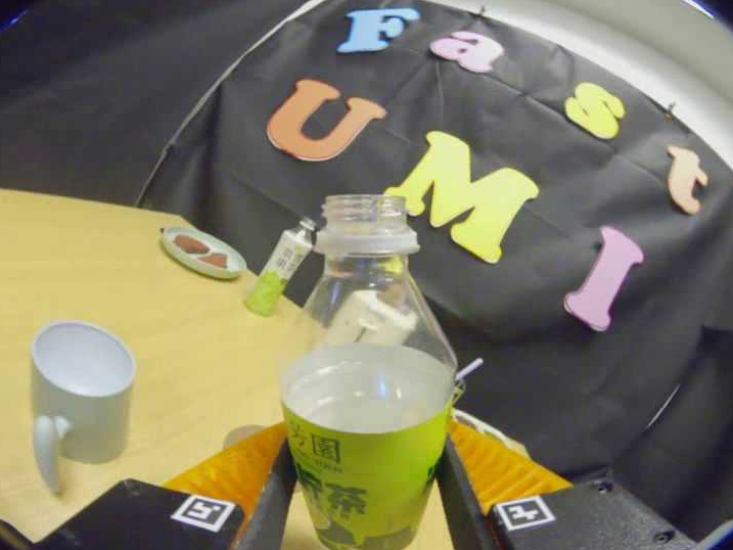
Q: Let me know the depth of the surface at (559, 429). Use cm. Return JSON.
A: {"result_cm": 63.7}
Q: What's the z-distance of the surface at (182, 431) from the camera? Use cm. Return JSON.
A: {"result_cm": 23.1}
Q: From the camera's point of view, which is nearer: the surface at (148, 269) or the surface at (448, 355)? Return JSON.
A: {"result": "surface at (448, 355)"}
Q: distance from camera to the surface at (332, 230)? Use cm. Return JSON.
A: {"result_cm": 10.5}
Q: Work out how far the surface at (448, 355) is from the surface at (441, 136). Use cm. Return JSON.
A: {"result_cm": 80.3}
